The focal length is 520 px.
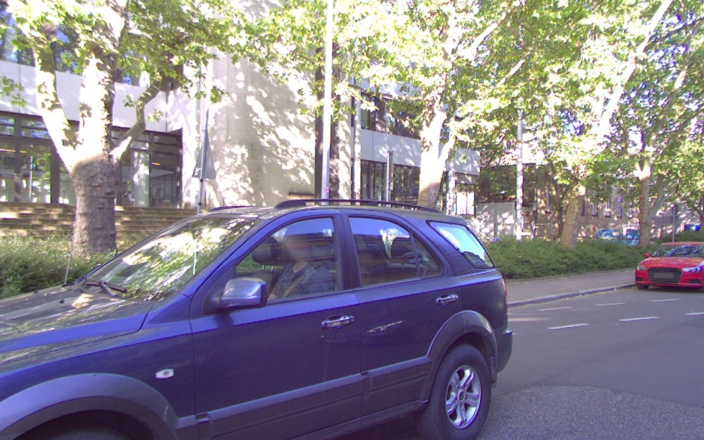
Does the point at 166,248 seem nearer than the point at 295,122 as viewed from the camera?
Yes

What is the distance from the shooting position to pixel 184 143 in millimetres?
20307

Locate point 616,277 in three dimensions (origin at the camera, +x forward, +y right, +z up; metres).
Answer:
(18.23, 8.84, -1.87)

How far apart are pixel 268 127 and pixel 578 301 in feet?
39.6

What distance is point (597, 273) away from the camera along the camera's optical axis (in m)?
19.3

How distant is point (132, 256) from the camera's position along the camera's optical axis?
3179mm

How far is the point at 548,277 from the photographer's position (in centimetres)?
1747

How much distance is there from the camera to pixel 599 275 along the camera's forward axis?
18606 mm

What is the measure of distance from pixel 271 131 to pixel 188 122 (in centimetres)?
342

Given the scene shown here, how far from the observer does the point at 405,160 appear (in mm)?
32485

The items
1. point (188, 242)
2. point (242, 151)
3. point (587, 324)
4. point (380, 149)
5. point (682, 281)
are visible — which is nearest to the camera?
point (188, 242)

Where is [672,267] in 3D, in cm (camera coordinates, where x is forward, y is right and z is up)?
(1562, 912, -132)

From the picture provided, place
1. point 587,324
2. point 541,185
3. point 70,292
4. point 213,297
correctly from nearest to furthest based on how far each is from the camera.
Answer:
point 70,292 → point 213,297 → point 587,324 → point 541,185

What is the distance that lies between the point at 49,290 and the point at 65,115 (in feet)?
22.6

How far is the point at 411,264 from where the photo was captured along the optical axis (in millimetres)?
3919

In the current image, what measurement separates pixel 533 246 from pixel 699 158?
15.6 meters

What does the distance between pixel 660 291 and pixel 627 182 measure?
134 feet

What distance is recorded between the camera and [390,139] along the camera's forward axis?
31533mm

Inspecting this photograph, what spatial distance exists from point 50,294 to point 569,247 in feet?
64.7

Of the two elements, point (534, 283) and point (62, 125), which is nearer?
point (62, 125)

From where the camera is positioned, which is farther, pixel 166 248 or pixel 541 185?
pixel 541 185

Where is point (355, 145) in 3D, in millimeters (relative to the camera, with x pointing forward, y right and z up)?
(24235, 112, 3335)

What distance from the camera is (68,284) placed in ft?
10.6
